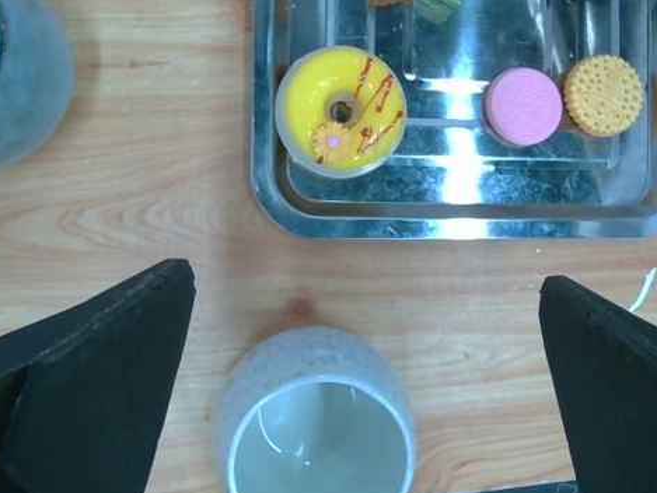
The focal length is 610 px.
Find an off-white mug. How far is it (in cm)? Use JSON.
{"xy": [314, 427], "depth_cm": 33.2}
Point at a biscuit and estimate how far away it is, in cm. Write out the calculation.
Location: (603, 84)
Edge pixels: (603, 55), (603, 136)
Apparent size = 136 - 55 = 81 px
Real size: about 4.8 cm
Depth = focal length * real size / apparent size = 610 * 4.8 / 81 = 36.1 cm
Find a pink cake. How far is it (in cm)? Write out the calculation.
Location: (524, 102)
Edge pixels: (485, 106), (562, 106)
Apparent size = 562 - 485 = 77 px
Real size: about 4.6 cm
Depth = focal length * real size / apparent size = 610 * 4.6 / 77 = 36.4 cm
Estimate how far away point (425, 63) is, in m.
0.349
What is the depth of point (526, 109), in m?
0.348
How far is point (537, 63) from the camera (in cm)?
35.9
